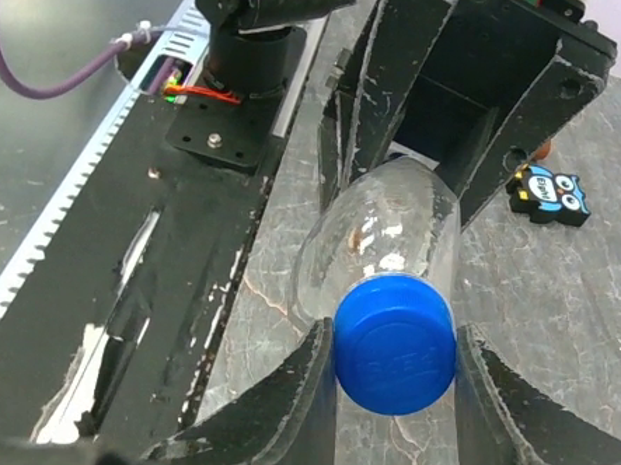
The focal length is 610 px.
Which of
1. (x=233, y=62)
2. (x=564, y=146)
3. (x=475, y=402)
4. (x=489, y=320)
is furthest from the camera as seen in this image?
(x=564, y=146)

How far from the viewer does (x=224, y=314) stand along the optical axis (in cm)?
40.0

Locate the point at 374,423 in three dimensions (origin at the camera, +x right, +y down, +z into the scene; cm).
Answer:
(4.0, 11.8, 36.7)

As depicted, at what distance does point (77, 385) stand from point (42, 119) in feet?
0.698

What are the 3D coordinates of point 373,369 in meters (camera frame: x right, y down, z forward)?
(0.015, 0.031, 0.136)

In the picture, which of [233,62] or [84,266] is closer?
[84,266]

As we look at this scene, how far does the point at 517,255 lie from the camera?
0.476m

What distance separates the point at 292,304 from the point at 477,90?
0.737 feet

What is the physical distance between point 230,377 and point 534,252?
0.878 ft

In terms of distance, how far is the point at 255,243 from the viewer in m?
0.438

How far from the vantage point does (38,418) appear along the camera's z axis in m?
0.337

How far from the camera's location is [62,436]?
0.335m

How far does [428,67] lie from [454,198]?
0.052 meters

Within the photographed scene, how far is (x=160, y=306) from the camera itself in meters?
0.393

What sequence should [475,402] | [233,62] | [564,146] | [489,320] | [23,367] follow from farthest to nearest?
[564,146] > [233,62] > [489,320] > [23,367] > [475,402]

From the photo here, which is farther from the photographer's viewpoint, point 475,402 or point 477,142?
point 477,142

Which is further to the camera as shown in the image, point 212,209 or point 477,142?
point 212,209

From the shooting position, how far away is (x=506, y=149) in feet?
0.693

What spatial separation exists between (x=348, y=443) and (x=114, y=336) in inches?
5.95

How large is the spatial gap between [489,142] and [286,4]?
260mm

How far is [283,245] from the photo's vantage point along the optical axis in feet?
1.447

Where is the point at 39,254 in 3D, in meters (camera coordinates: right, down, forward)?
(-0.163, 0.014, 0.400)

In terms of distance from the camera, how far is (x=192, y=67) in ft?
1.779
